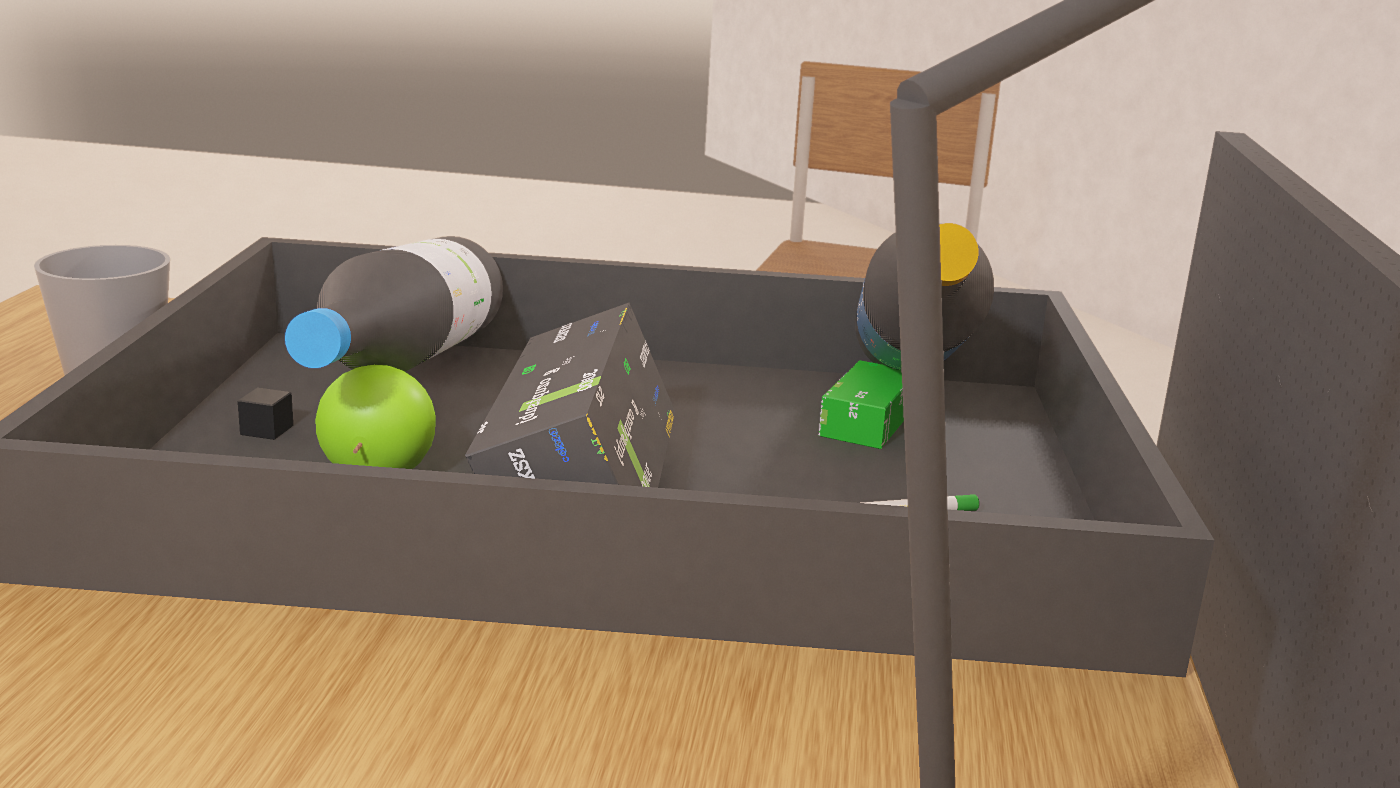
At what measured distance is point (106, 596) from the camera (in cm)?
68.9

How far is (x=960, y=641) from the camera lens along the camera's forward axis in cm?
67.2

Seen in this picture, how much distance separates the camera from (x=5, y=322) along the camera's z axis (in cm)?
105.5

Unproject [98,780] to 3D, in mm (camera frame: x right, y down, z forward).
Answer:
(-243, 156, 556)

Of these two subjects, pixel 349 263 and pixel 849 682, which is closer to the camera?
pixel 849 682

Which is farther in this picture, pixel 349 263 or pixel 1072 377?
pixel 1072 377

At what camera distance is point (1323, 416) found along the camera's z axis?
69.9 centimetres

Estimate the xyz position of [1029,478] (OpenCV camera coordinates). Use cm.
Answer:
(20.9, 5.4, 87.5)

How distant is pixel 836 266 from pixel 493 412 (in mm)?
2196

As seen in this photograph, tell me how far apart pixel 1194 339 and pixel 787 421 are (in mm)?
302

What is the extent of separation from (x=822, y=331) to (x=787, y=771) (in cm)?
49.1

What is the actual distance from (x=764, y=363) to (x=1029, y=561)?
413 mm

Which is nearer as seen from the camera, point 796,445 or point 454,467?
point 454,467

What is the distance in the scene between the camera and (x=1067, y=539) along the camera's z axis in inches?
25.52

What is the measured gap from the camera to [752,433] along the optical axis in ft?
3.017

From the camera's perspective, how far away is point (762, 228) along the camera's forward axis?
499.4cm

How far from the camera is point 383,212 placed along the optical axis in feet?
16.164
